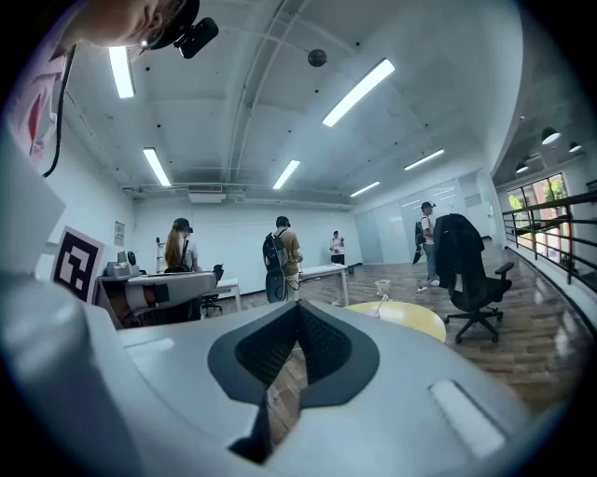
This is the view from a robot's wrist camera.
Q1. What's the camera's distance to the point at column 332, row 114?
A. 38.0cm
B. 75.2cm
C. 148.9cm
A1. C

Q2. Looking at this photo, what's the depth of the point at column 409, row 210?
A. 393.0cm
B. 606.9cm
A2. A

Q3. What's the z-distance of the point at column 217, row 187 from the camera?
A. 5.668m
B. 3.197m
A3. B

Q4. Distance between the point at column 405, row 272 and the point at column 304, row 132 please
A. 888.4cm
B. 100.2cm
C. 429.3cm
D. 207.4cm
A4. C

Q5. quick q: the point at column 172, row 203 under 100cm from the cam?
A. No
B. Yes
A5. A

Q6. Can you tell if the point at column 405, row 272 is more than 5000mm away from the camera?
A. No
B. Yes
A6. A

